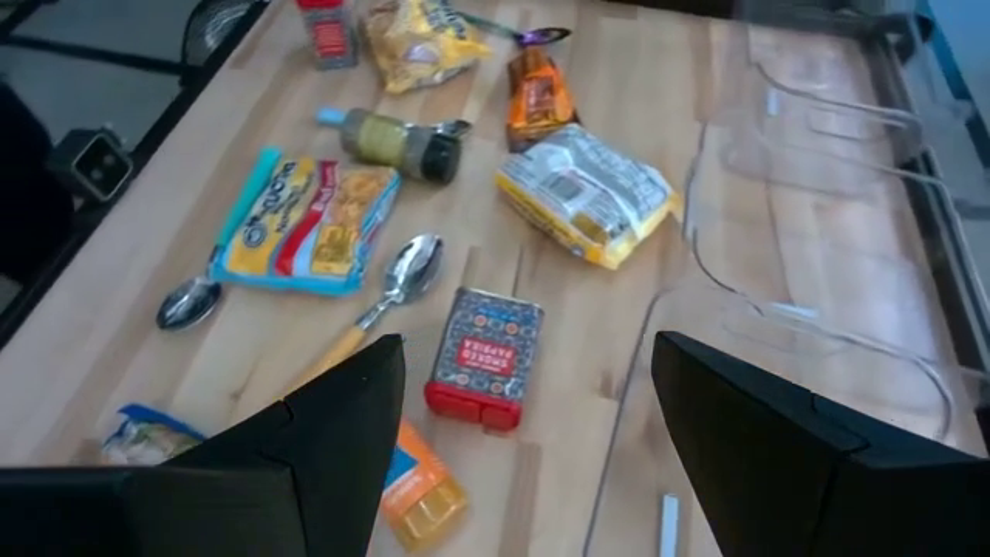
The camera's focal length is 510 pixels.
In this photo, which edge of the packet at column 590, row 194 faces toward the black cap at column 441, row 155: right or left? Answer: Left.
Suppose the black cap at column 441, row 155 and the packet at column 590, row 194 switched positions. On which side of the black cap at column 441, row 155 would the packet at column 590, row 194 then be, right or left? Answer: Left.
